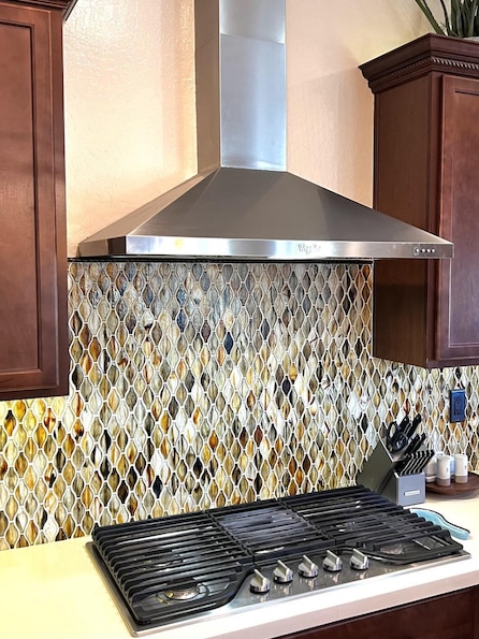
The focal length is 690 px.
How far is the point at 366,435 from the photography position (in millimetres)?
2414

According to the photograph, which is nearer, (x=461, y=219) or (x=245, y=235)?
(x=245, y=235)

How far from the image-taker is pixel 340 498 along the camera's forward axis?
224 cm

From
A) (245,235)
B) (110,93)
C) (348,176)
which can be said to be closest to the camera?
(245,235)

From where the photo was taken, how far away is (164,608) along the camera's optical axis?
1.55m

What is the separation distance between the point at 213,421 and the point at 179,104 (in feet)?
3.17

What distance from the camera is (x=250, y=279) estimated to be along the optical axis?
7.16 feet

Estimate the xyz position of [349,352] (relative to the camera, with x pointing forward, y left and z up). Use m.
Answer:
(2.36, -0.38, -0.11)

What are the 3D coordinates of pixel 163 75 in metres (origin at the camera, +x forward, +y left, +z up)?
(2.04, 0.22, 0.72)

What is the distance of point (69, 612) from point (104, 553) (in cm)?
24

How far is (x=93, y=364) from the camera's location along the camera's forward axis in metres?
2.00

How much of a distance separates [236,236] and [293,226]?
18 centimetres

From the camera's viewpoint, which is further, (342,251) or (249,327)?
(249,327)

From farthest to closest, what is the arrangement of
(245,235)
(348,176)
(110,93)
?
1. (348,176)
2. (110,93)
3. (245,235)

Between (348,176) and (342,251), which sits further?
(348,176)

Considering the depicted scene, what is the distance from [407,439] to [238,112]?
1198mm

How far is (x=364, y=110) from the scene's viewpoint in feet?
7.70

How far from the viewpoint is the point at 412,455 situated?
2308 mm

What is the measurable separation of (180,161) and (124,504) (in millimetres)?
1026

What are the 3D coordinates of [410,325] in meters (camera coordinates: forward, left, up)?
(2.21, -0.55, -0.02)

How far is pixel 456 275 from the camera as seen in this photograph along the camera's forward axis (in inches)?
84.3

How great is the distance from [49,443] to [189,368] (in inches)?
17.7

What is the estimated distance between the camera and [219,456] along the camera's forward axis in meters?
2.18
